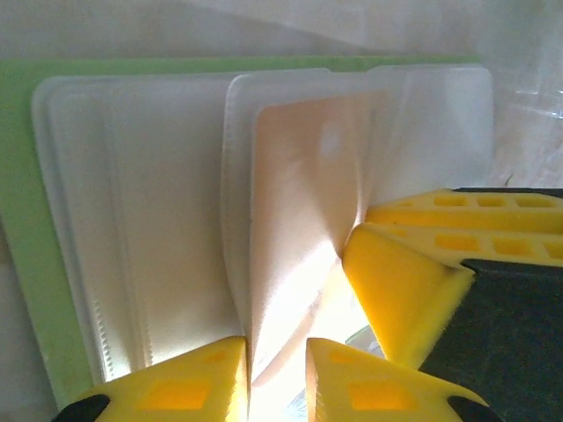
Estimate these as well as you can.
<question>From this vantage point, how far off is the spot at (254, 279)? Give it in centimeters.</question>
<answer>9.8 cm</answer>
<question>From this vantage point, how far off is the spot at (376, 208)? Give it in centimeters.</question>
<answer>12.6 cm</answer>
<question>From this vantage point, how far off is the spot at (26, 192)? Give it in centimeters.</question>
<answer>6.1 cm</answer>
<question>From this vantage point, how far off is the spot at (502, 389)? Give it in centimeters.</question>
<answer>8.5 cm</answer>
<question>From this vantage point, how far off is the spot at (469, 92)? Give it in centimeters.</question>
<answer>14.7 cm</answer>
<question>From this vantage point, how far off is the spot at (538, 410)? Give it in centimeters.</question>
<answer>8.3 cm</answer>
